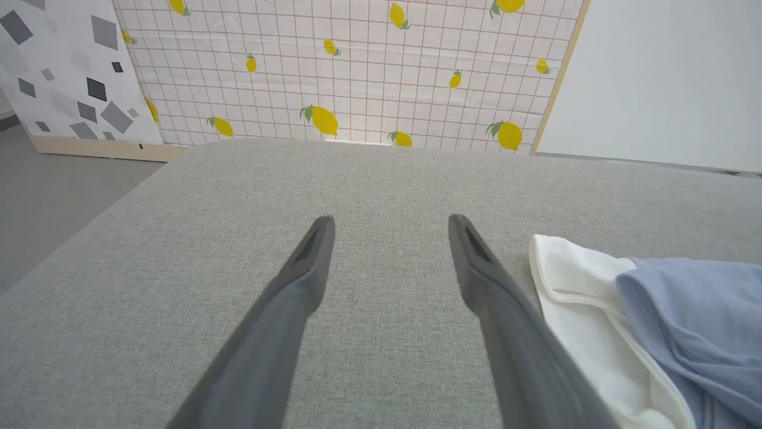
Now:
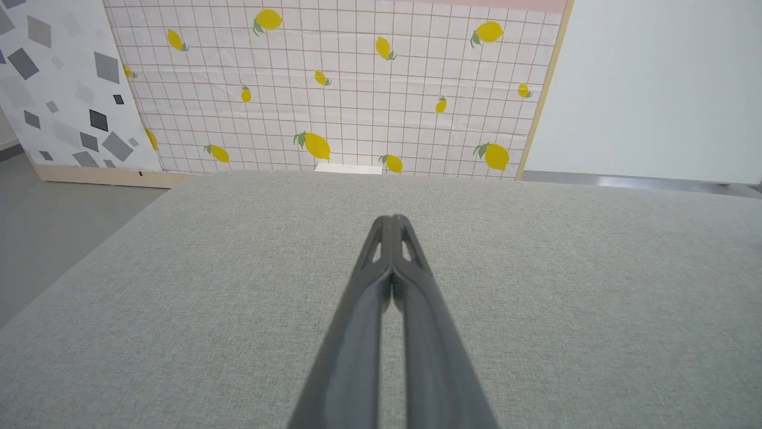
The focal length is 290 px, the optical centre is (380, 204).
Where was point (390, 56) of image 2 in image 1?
[404, 25]
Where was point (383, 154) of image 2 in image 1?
[393, 130]
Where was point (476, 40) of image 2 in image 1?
[496, 10]
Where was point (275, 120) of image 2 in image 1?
[282, 92]
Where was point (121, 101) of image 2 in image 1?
[120, 69]
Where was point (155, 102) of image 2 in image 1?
[156, 71]
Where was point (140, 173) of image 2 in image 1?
[141, 145]
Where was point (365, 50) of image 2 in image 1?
[378, 18]
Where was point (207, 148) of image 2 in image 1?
[210, 120]
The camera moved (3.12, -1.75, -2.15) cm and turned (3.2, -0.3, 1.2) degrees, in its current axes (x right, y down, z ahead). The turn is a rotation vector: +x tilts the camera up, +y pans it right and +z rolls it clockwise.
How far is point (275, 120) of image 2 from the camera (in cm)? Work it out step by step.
Match in image 1: (282, 92)
Lens distortion: small
Corrected for the turn = (282, 92) rotated by (-3.2, 0.3, -1.2) degrees = (283, 112)
Parallax in x = 283 − 275 = 8 px, too small to triangulate
Depth ≈ 92.8 cm
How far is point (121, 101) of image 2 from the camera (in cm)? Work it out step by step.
Match in image 1: (120, 69)
Lens distortion: too large to triangulate
Depth ≈ 91.2 cm
